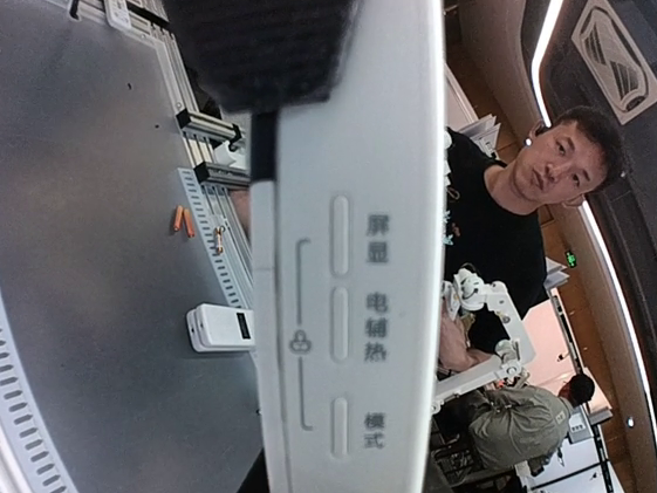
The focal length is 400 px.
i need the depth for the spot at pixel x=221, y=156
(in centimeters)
72.4 cm.
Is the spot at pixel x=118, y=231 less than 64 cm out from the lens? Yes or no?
Yes.
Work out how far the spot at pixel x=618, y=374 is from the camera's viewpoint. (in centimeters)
386.9 cm.
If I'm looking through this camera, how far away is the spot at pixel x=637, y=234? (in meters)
3.152 m.
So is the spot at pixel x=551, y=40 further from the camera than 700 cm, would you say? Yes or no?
No.
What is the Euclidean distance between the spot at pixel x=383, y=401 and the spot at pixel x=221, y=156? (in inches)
28.7 in.
